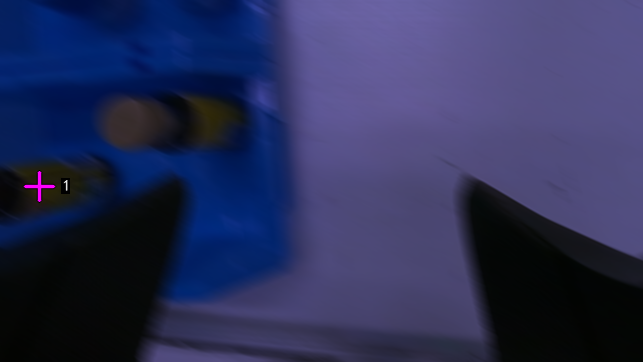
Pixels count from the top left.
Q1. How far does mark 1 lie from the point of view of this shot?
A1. approximately 313 mm

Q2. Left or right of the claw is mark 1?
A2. left

